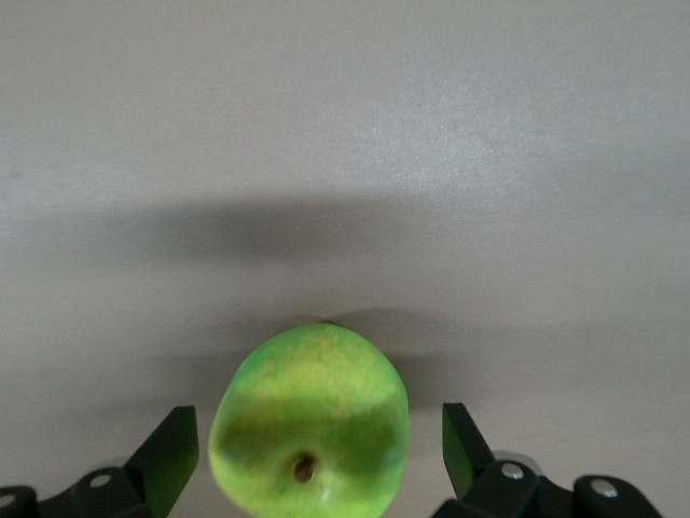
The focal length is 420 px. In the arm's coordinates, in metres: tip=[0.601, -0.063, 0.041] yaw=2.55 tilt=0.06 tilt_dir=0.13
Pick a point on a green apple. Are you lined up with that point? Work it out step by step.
Green apple: pixel (309, 441)
Where the gripper would land: (320, 412)
Offset right in the picture ≈ -0.001 m
Offset up in the picture ≈ 0.000 m
Picture right, in the arm's axes = (cos(yaw), sin(yaw)) = (cos(2.55), sin(2.55)) = (-0.830, 0.558)
Picture up, in the arm's axes = (-sin(yaw), cos(yaw)) = (-0.558, -0.830)
Move = offset right * picture right + offset up * picture up = -0.001 * (-0.830, 0.558) + 0.000 * (-0.558, -0.830) = (0.001, -0.001) m
Goal = tip + move = (0.601, -0.063) + (0.001, -0.001) = (0.602, -0.064) m
Distance to move = sqrt(0.001^2 + (-0.001)^2) = 0.001 m
Lined up (within 0.02 m)? 0.001 < 0.02, so yes
